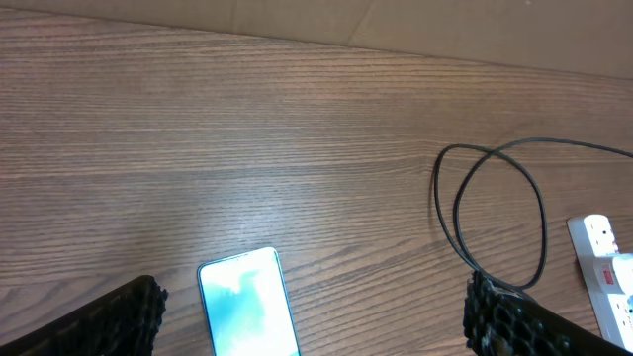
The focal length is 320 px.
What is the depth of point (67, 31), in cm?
31.4
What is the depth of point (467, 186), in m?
0.432
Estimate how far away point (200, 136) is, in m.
0.331
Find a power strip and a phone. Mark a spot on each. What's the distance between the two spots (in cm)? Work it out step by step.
Power strip: at (589, 227), depth ≈ 45.7 cm
Phone: at (242, 288), depth ≈ 30.0 cm
Offset in the image plane ≈ 46.3 cm
Depth offset = 45.7 − 30.0 = 15.7 cm
Distance = √(offset in the image plane² + depth offset²) = √(46.3² + 15.7²) = 48.9 cm
